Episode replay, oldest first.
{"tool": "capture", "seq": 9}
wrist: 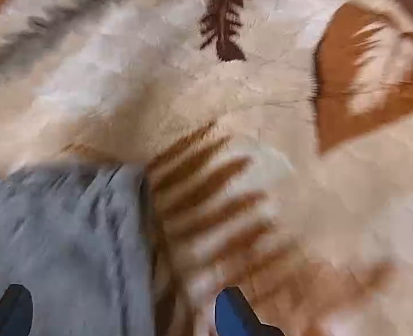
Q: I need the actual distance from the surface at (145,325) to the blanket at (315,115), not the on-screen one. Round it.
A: 15 cm
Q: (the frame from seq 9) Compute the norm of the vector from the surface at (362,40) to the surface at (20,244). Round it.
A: 26 cm
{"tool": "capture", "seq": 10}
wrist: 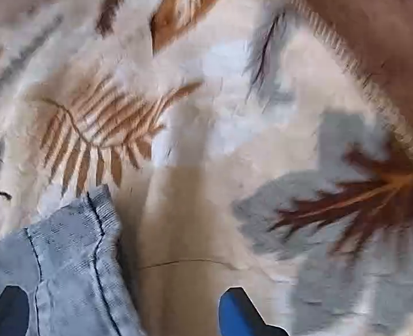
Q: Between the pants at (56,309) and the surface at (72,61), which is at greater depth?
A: the surface at (72,61)
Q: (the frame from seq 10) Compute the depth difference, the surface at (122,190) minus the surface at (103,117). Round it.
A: -5 cm
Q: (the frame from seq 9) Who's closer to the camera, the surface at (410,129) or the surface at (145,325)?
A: the surface at (145,325)
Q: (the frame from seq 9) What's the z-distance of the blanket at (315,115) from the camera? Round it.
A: 21 cm
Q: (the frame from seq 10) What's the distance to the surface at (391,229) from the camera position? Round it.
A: 19 cm
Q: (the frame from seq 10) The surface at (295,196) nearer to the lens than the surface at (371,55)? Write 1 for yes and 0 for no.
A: 1
